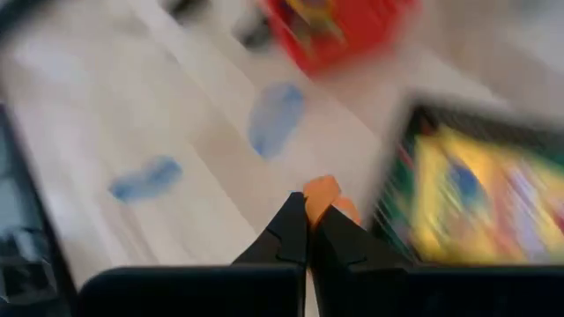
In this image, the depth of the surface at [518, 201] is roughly 17 cm.
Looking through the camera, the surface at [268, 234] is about 7 cm away.
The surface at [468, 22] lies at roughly 27 cm from the camera.
